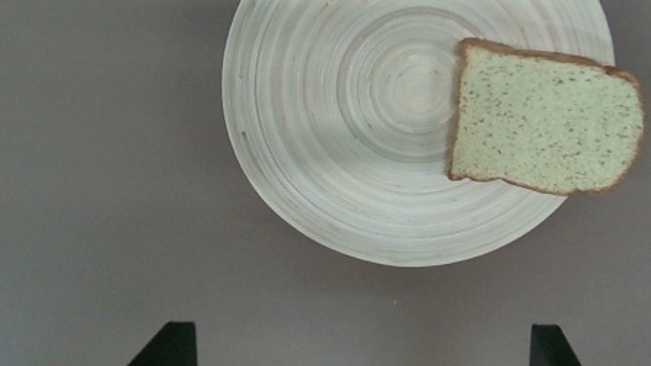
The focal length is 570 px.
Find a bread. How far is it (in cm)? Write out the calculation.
Position in the image: (546, 133)
Endpoints: (456, 108), (643, 135)
Size in the image = √((643 − 456)² + (135 − 108)²) = 189 px
Actual size ≈ 14.1 cm
Distance from the camera = focal length × actual size / size in the image = 570 × 14.1 / 189 = 42.5 cm
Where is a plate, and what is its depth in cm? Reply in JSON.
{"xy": [354, 159], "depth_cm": 47.2}
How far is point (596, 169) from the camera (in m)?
0.433
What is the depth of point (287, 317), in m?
0.547
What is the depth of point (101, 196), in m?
0.491
